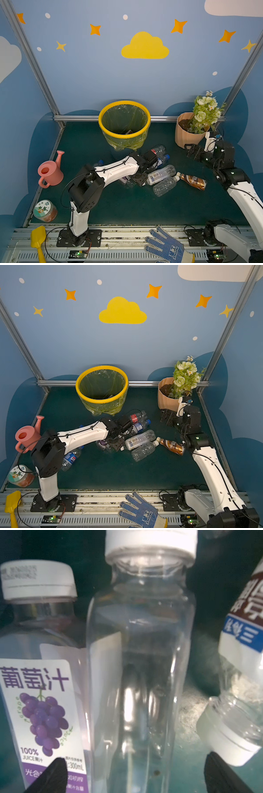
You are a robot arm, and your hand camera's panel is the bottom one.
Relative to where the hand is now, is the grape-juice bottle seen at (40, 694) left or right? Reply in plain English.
Relative to my fingers, the grape-juice bottle seen at (40, 694) is on my left.
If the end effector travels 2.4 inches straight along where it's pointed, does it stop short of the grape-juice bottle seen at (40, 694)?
nope
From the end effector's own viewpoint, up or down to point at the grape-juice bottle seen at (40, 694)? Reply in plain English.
In the gripper's camera frame, the direction toward the grape-juice bottle seen at (40, 694) is up.
